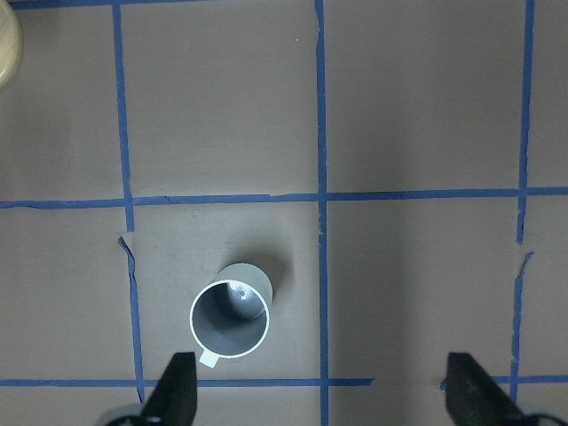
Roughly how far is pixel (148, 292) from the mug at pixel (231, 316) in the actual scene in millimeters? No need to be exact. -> 110 mm.
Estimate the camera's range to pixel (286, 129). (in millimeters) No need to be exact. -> 494 mm.
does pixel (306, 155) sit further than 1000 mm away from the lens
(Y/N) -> N.
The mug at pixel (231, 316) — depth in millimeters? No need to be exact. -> 517 mm.
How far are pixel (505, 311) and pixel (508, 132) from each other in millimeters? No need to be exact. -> 219 mm.
